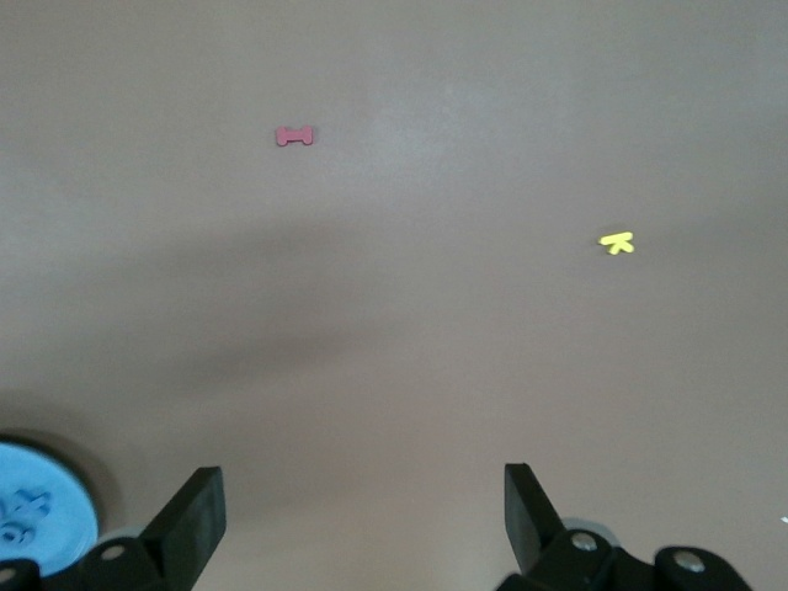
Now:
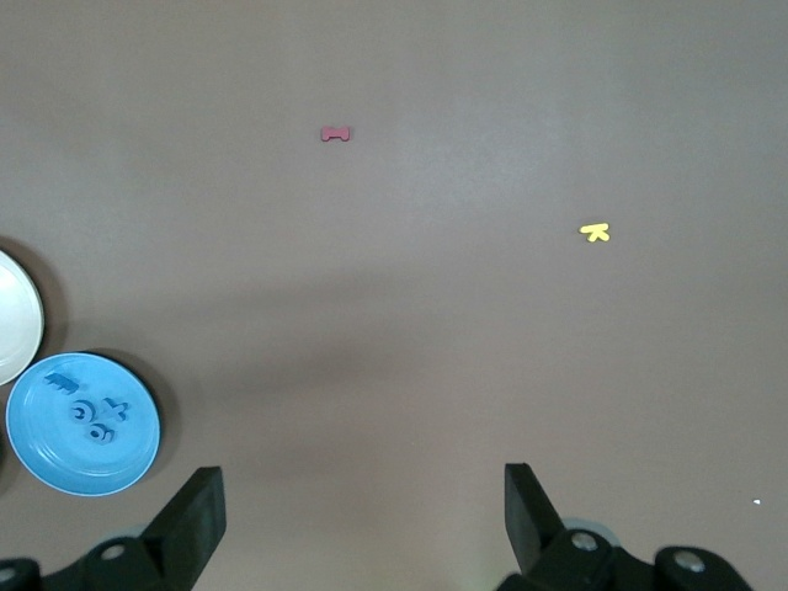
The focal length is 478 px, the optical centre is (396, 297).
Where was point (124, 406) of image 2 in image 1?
[46, 497]
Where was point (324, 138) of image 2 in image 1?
[280, 142]
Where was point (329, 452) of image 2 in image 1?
[314, 520]
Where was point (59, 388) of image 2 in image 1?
out of view
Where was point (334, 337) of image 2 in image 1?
[310, 389]
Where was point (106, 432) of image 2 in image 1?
[24, 532]
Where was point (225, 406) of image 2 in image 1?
[181, 481]
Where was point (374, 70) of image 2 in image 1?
[340, 50]
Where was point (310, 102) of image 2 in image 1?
[258, 95]
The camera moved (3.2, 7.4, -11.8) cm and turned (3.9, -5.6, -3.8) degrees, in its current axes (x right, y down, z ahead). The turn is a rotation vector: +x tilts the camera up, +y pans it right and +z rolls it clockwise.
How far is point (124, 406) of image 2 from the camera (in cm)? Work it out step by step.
Match in image 1: (46, 497)
Lens distortion: small
Corrected for the turn = (46, 497) rotated by (-3.9, 5.6, 3.8) degrees = (92, 500)
Shift in y = 500 − 406 = 94 px
Pixels from centre = 500 − 297 = 203 px
Depth = (focal length × move down − pixels from centre × move ahead) / shift = (478 × 7.4 − 203 × (-11.8)) / 94 = (3537.2 − (-2395.4)) / 94 = 5932.6 / 94 = 63.1 cm
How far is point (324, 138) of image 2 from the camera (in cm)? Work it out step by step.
Match in image 1: (280, 142)
Lens distortion: small
Corrected for the turn = (280, 142) rotated by (-3.9, 5.6, 3.8) degrees = (339, 174)
Shift in y = 174 − 138 = 36 px
Pixels from centre = 174 − 297 = -123 px
Depth = (focal length × move down − pixels from centre × move ahead) / shift = (478 × 7.4 − (-123) × (-11.8)) / 36 = (3537.2 − 1451.4) / 36 = 2085.8 / 36 = 57.9 cm
